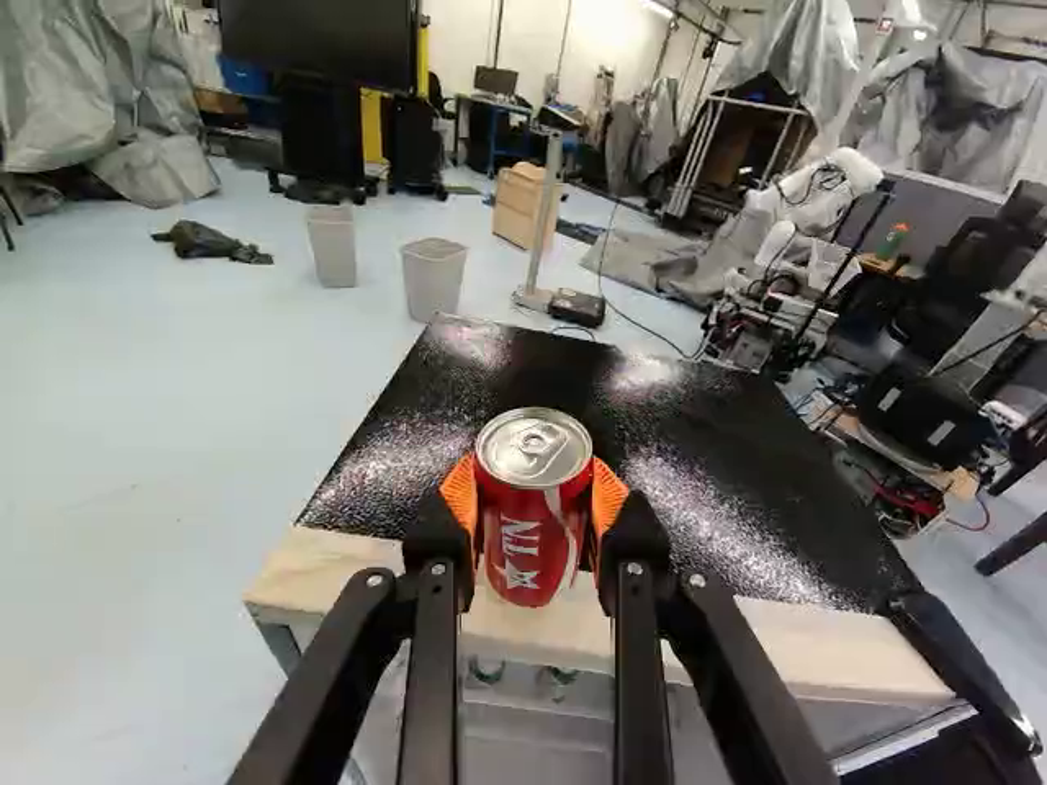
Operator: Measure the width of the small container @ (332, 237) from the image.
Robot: 9.0 in
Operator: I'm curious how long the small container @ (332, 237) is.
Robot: 16.9 in
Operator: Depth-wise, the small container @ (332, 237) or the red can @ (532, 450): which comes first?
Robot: The red can
